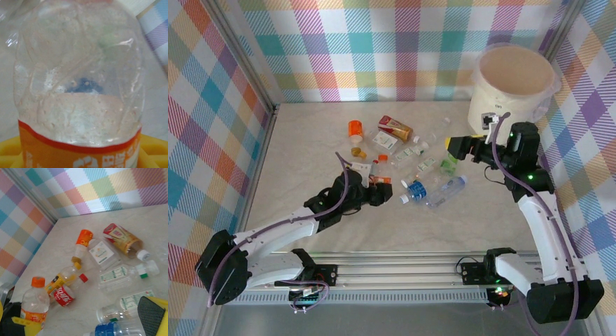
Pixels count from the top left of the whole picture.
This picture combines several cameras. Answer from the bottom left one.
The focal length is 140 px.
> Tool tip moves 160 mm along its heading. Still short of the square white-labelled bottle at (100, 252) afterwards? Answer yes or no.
yes
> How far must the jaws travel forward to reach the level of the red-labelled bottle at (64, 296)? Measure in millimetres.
The red-labelled bottle at (64, 296): 277 mm.
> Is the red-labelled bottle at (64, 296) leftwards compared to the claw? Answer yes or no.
yes
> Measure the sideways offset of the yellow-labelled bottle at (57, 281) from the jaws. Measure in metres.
Close to 0.042 m left.
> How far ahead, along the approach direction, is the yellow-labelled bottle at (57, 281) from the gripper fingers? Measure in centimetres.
Around 34.2 cm forward.
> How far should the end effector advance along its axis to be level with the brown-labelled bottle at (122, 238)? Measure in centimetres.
Roughly 34.5 cm ahead of the tips.
